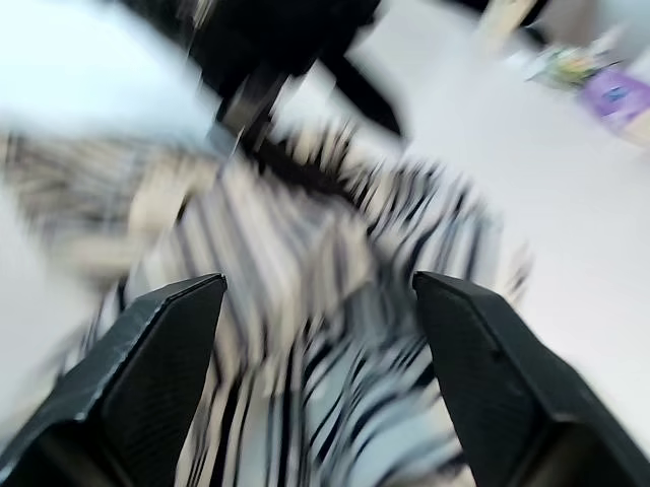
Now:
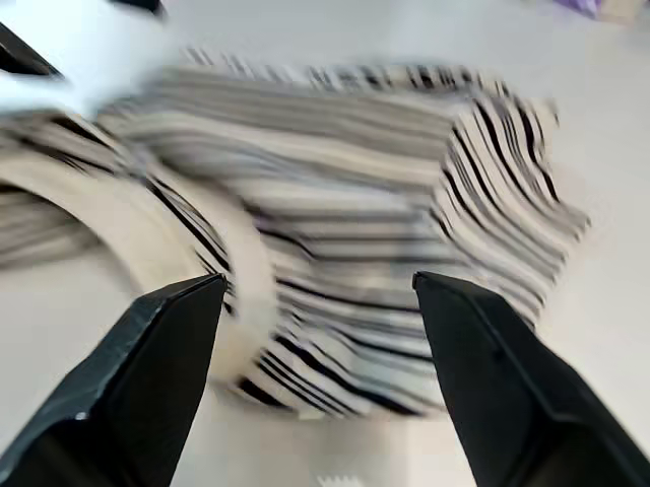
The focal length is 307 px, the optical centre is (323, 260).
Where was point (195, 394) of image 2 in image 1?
on the gripper
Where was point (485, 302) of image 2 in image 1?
on the gripper
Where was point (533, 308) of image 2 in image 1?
hidden
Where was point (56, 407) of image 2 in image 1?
on the gripper
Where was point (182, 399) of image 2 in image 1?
on the gripper
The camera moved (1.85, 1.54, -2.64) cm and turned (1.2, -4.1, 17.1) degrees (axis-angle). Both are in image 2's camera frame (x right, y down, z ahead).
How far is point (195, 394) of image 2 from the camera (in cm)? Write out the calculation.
In image 1: it moves with the camera, so can't triangulate
Depth ≈ 8.0 cm
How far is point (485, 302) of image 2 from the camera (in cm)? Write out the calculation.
In image 1: it moves with the camera, so can't triangulate
Depth ≈ 6.9 cm
